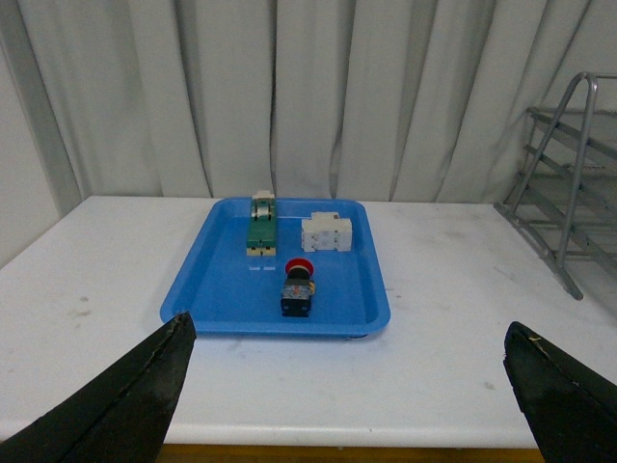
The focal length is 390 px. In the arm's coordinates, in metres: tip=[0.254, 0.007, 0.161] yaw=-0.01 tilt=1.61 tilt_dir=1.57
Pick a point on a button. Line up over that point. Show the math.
Button: at (300, 287)
Spot straight below the gripper: below the picture
Error right in the picture ≈ -0.014 m
Error up in the picture ≈ 0.308 m
Picture right, in the arm's axes = (cos(yaw), sin(yaw)) = (cos(-0.01), sin(-0.01)) = (1.000, -0.010)
Picture up, in the arm's axes = (-sin(yaw), cos(yaw)) = (0.010, 1.000)
Move = error right × picture right + error up × picture up = -0.014 × (1.000, -0.010) + 0.308 × (0.010, 1.000) = (-0.011, 0.308) m
Target = tip + move = (0.254, 0.007) + (-0.011, 0.308) = (0.243, 0.315) m
Length of the move = √((-0.011)² + 0.308²) = 0.308 m
Lined up to begin with (within 0.02 m)? 0.308 ≥ 0.02, so no
